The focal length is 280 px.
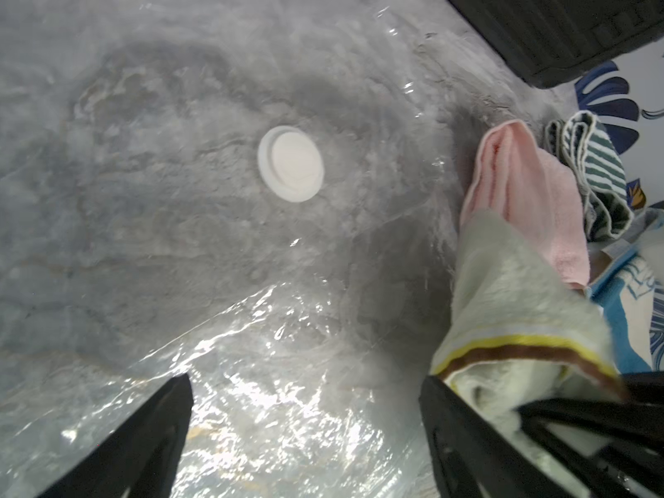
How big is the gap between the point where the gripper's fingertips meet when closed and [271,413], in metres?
0.11

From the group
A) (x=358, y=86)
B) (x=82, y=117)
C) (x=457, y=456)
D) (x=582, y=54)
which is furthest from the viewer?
(x=582, y=54)

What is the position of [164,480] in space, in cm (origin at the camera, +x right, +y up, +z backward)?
(-4.9, -6.3, -8.0)

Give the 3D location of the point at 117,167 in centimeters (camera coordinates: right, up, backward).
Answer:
(-12.6, 4.5, -15.1)

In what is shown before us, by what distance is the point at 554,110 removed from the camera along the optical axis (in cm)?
49.9

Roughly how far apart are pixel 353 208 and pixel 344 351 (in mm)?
110

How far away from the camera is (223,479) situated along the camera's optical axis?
0.547 ft

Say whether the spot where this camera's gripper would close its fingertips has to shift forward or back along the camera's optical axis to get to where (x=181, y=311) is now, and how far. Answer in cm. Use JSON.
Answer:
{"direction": "forward", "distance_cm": 6.6}

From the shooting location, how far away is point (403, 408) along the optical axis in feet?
0.81

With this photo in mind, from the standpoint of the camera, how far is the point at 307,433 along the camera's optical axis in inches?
7.80

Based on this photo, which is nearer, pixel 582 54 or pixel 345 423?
pixel 345 423

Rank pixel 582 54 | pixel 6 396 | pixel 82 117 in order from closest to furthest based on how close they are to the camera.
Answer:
pixel 6 396 → pixel 82 117 → pixel 582 54

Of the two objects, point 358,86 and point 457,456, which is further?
point 358,86

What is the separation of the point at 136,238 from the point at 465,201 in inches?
12.47

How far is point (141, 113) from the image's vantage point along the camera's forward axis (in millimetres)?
160

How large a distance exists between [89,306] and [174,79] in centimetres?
14.1

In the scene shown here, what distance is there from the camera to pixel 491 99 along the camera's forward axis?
0.39 meters

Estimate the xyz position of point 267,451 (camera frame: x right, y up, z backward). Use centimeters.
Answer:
(-4.3, -12.2, -18.2)

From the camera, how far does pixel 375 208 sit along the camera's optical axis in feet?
0.84

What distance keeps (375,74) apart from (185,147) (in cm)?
20.0

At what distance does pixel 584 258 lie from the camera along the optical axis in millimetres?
379

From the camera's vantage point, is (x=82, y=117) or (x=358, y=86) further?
(x=358, y=86)

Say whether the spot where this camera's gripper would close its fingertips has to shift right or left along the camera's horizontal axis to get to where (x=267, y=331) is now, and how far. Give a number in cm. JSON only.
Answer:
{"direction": "left", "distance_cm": 3.6}

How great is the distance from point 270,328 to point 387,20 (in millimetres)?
314

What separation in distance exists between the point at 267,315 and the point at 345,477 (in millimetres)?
126

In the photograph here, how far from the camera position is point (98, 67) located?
0.15 metres

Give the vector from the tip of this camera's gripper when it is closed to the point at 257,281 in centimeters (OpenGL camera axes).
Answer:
(-4.3, 2.6, -9.3)
